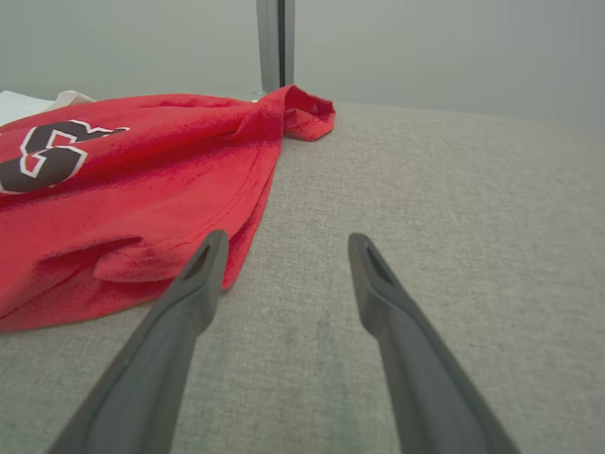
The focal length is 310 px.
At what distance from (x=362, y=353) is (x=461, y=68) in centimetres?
58.2

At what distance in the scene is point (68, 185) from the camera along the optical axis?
0.597 ft

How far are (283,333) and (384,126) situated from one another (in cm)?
22.3

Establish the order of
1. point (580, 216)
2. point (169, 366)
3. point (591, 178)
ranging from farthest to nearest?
point (591, 178) > point (580, 216) > point (169, 366)

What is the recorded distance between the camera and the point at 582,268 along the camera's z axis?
175 millimetres

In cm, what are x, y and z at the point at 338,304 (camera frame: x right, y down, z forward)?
(1.7, 3.8, 15.2)

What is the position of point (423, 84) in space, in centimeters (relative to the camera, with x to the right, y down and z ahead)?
(22.4, -26.5, 56.9)

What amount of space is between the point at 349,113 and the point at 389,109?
0.168 feet

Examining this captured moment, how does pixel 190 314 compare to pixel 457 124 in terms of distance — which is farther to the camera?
pixel 457 124

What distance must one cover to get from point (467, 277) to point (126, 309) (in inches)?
6.91

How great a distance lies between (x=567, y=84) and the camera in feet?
1.732

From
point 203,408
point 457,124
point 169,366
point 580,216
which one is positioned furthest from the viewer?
point 457,124

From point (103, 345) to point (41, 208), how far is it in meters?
0.100

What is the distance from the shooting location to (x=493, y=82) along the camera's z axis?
54.8 centimetres

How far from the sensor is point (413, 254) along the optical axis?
176 mm

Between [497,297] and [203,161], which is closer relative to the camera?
[497,297]

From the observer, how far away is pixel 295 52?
0.565 m

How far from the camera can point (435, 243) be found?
18.3 cm

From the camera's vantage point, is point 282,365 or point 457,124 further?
point 457,124

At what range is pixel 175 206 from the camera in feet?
0.586

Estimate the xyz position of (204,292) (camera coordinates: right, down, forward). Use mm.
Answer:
(-26, 17, 81)

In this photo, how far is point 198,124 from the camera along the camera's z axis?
20.9 centimetres

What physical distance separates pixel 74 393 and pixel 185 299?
0.094 metres
